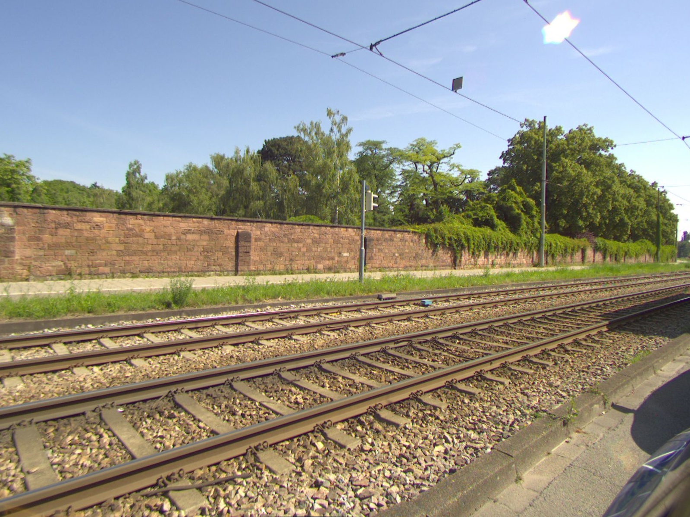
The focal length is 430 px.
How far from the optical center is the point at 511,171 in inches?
2279

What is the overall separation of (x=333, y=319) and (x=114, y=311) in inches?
166

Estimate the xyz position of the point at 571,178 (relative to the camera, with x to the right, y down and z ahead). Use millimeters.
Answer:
(25101, -8652, 49748)

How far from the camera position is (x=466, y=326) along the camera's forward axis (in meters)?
8.11

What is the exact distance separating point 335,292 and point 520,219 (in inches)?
980

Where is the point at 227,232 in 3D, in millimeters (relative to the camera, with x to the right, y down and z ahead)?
(-4314, -924, 15312)

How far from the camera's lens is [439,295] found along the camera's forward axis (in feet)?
42.4

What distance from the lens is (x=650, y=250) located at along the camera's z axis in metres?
70.3

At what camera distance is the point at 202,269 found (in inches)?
577

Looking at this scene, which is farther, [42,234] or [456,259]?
[456,259]

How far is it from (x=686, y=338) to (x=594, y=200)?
4489cm

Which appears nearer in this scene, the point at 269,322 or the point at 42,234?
the point at 269,322

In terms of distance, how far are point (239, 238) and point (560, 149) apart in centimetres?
4591

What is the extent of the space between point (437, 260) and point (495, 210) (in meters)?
11.0

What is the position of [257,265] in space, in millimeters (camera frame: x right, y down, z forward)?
(-3382, 266, 16281)

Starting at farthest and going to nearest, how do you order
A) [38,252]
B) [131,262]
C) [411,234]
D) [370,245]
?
[411,234] > [370,245] > [131,262] > [38,252]

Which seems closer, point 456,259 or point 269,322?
point 269,322

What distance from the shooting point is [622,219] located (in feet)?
208

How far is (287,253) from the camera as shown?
17.3 m

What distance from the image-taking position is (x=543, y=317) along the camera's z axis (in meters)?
10.4

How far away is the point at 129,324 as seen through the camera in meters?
7.32

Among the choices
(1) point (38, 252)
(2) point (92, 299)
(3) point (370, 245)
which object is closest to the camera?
(2) point (92, 299)

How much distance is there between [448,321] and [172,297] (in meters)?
5.71
